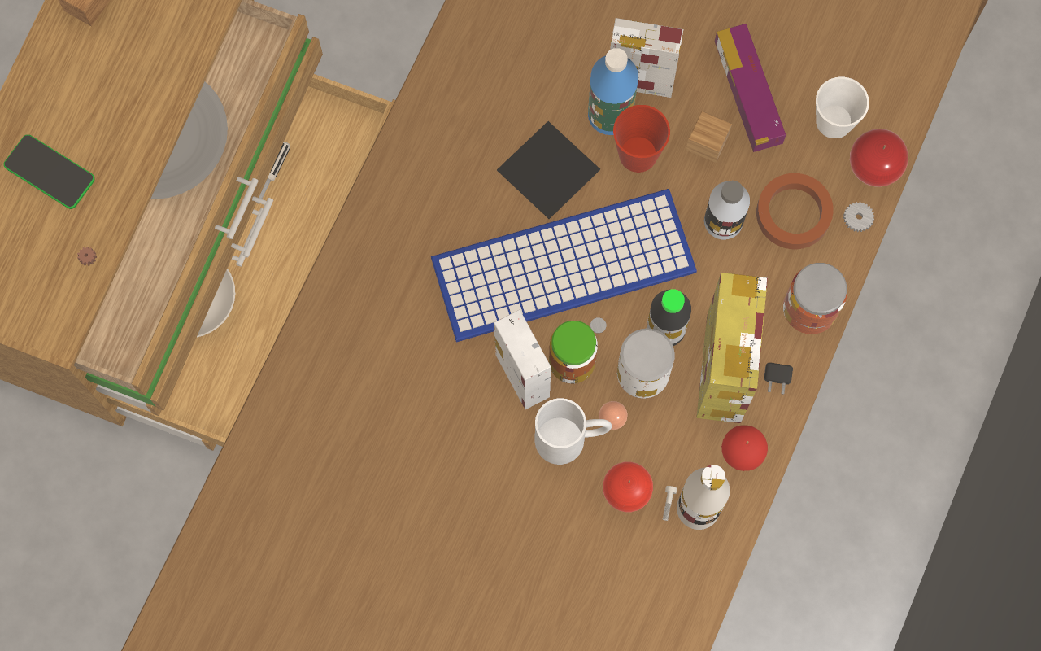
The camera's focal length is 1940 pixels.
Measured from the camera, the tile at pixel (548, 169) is 2.8 meters away.
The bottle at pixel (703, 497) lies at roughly 2.5 meters from the camera.
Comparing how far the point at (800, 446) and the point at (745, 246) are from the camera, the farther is the point at (800, 446).
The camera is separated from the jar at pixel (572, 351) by 2.6 meters.
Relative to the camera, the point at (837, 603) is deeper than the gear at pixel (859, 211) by 0.8 meters.
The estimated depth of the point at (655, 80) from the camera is 2.8 meters.
